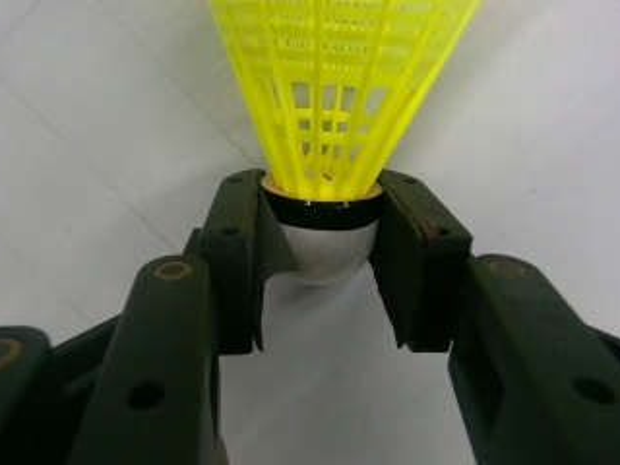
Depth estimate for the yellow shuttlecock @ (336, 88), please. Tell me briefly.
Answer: Somewhere near 8.5 centimeters.
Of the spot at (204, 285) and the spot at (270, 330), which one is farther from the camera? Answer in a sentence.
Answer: The farther one is the spot at (270, 330).
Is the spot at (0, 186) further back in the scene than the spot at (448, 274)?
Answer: Yes.
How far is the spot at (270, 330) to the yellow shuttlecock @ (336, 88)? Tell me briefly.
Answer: Somewhere around 6.4 centimeters.
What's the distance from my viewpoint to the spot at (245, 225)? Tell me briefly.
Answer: Roughly 7.5 centimeters from the viewpoint.
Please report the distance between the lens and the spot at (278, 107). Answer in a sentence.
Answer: I'd estimate 8.7 centimeters.
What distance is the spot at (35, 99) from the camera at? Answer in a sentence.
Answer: The depth is 9.8 centimeters.
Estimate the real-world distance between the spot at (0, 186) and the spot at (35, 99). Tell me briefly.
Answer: About 2.3 centimeters.
